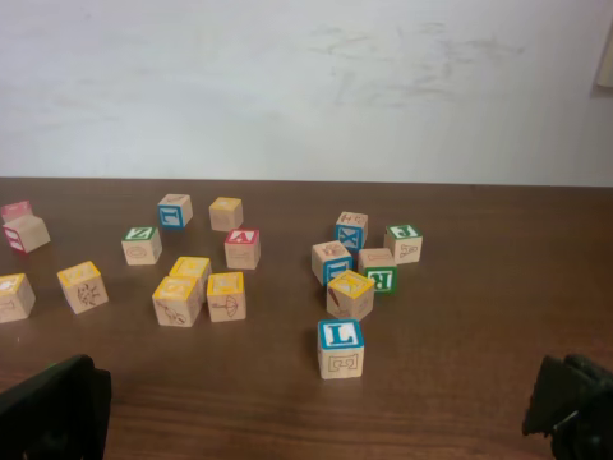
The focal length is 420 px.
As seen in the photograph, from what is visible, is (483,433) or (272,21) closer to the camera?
(483,433)

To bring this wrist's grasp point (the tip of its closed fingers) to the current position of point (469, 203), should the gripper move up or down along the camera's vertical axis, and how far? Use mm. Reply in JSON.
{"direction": "up", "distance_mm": 70}

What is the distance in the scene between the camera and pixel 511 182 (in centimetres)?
62.0

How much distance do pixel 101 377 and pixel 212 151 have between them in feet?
1.849

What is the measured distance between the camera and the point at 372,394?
293 mm

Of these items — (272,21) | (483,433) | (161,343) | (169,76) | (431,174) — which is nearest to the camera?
(483,433)

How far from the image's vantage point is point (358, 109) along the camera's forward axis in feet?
1.907

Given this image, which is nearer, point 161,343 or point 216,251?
point 161,343

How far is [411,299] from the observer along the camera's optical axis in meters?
0.386

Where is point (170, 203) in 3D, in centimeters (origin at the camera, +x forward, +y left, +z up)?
(50.0, 16.5, 3.2)

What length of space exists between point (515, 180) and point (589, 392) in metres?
0.608

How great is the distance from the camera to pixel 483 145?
59.4 cm

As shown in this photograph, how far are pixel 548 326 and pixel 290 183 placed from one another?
1.279 ft

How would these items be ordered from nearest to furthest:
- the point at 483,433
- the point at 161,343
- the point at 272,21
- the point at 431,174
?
the point at 483,433, the point at 161,343, the point at 272,21, the point at 431,174

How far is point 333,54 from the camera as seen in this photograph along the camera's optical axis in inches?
21.59

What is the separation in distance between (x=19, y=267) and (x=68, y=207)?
148 mm

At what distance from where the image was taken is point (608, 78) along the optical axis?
0.523m

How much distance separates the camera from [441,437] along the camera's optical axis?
0.868 ft

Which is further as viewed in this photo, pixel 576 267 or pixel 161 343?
pixel 576 267

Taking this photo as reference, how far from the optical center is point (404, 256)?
17.15 inches

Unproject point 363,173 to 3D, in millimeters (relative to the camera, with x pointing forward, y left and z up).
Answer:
(628, -86, 86)

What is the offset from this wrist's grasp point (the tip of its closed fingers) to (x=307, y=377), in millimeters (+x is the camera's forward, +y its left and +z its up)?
(212, -2, -75)

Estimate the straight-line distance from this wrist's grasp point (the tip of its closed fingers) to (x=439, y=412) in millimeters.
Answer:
225

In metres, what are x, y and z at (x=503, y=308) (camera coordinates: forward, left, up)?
(0.372, -0.177, -0.070)

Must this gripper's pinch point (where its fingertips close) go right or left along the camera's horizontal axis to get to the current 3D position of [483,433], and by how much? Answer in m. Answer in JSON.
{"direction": "right", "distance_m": 0.115}

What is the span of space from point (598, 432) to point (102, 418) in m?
0.099

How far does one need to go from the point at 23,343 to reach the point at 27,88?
0.425 m
